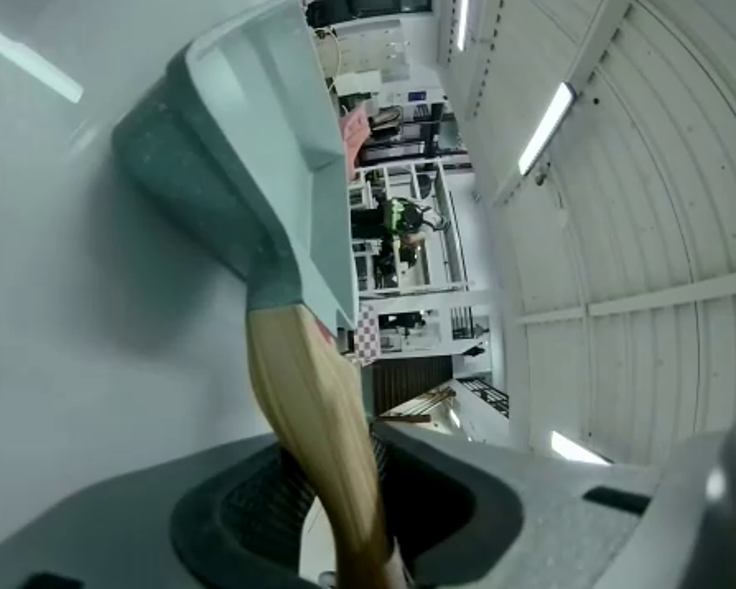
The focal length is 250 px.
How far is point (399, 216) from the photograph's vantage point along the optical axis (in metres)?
2.366

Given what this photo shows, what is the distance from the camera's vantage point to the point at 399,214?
2370 millimetres

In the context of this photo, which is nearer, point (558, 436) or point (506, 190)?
point (558, 436)

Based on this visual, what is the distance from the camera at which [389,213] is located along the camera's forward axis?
7.594 feet

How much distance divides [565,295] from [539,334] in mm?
779

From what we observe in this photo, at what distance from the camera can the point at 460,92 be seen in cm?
402.0

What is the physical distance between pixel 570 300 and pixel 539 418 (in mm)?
1711

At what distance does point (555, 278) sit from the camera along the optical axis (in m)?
2.615

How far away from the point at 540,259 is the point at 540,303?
22.53 inches

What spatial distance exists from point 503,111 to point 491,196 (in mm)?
1358

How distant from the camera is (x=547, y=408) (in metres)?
2.697

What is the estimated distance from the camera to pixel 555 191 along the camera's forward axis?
2.398 meters

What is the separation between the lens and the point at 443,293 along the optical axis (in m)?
3.667

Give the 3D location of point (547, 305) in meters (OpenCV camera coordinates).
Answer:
(2.253, 0.109, 2.802)

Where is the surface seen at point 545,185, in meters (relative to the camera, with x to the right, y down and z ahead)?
(2.119, -1.307, 2.546)

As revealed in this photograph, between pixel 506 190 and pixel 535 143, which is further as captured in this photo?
pixel 506 190

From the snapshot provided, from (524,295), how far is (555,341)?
0.925m

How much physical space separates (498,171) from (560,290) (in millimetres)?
2166

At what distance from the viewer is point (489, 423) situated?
4525 millimetres

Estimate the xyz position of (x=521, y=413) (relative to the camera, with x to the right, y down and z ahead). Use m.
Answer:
(2.312, 1.731, 3.197)
